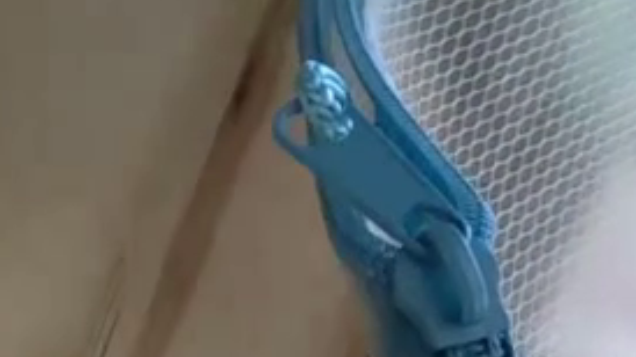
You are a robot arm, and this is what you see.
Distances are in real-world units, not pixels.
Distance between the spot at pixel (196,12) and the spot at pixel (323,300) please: 7.9 centimeters
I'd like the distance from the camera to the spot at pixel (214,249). 17.2 centimeters
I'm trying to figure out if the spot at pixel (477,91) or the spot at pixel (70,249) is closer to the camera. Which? the spot at pixel (70,249)
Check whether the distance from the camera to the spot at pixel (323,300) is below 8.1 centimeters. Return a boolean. false
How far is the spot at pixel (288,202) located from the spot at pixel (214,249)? 2.5 centimeters
